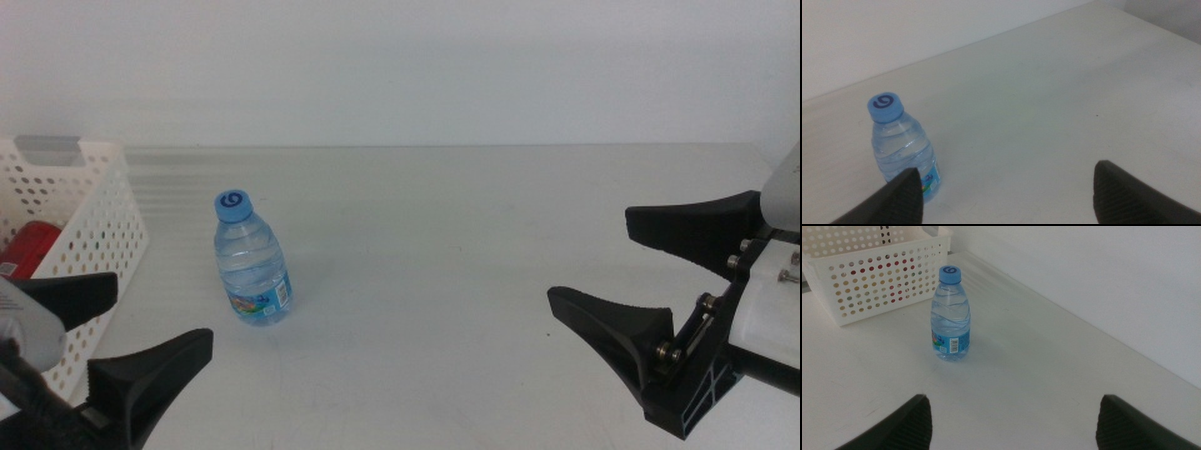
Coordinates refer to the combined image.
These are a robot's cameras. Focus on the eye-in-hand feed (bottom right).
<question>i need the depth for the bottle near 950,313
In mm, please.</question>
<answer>about 428mm</answer>
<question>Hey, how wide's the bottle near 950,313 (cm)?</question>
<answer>about 6.0cm</answer>
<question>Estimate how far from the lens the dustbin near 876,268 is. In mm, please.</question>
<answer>about 499mm</answer>
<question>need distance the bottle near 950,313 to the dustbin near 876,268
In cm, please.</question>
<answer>about 18.0cm</answer>
